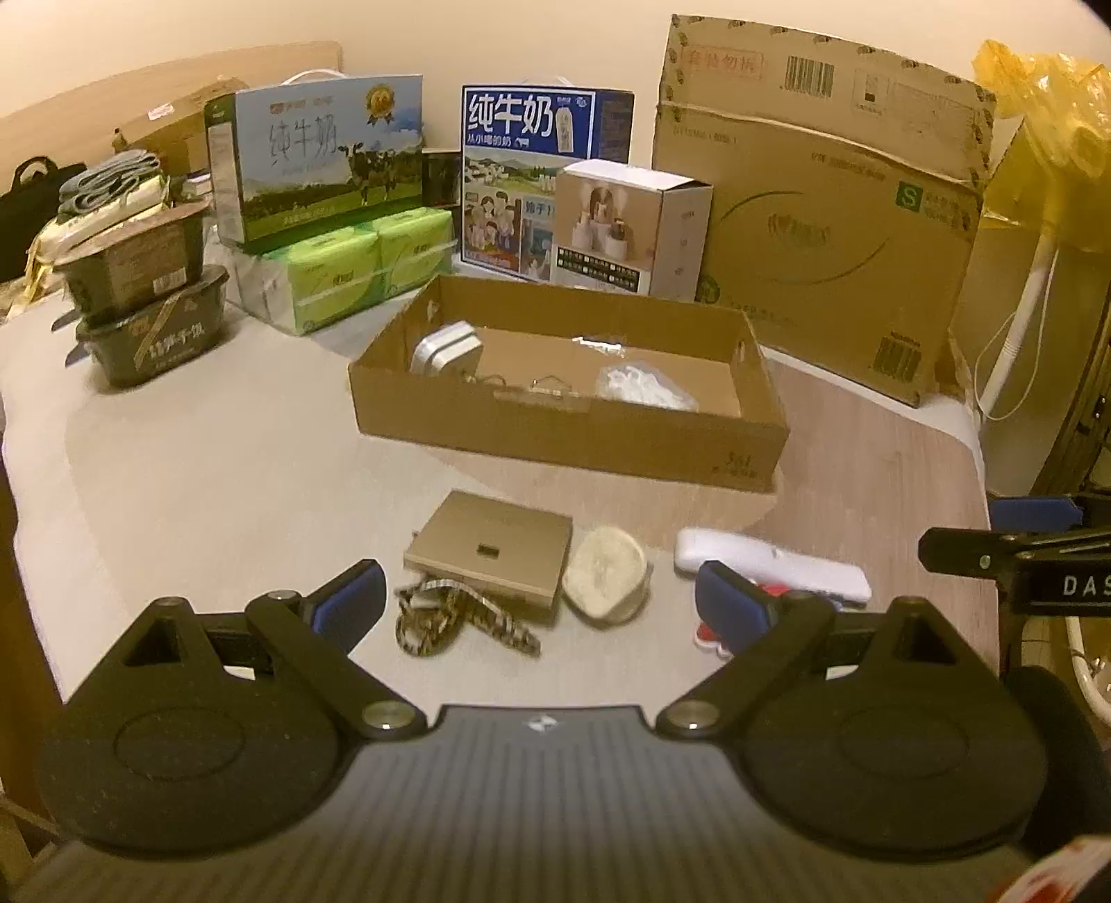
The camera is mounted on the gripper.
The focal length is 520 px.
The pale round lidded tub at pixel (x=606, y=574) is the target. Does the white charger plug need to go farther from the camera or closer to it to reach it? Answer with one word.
closer
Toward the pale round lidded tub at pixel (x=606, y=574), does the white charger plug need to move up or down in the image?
down
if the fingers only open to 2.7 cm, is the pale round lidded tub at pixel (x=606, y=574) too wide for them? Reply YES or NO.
YES
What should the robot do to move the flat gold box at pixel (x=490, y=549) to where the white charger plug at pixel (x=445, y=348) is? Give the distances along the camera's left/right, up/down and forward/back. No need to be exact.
left: 5 cm / up: 14 cm / forward: 12 cm
